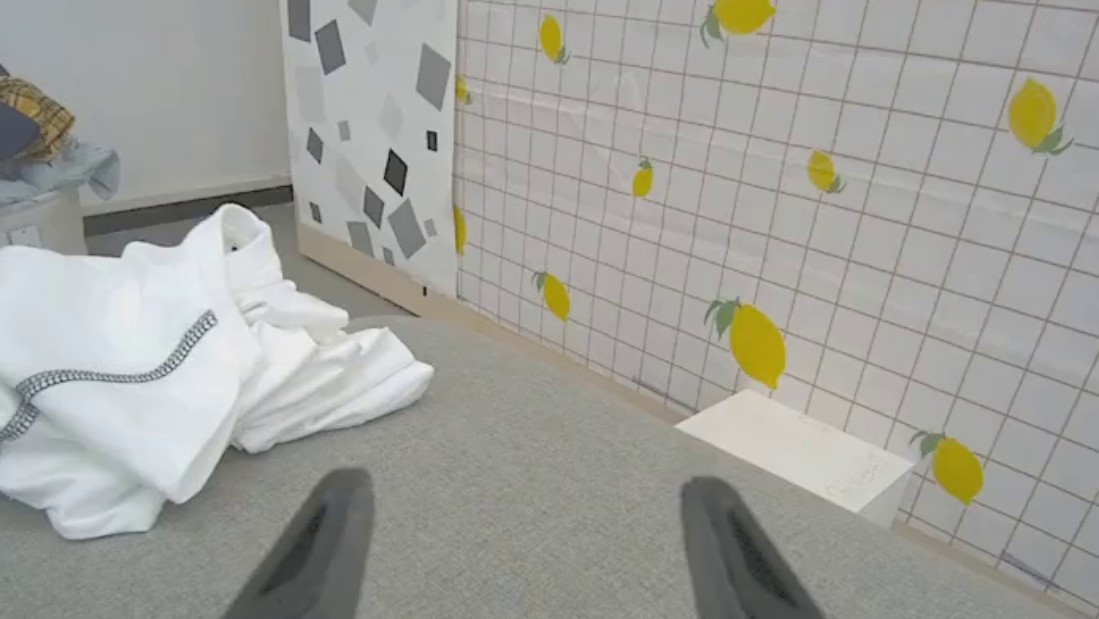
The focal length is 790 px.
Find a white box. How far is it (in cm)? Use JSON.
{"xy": [804, 451], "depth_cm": 88.8}
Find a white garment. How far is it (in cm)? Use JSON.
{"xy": [162, 348], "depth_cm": 39.0}
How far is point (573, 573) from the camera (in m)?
0.35
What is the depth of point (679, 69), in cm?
93.5
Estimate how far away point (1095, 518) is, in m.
0.75
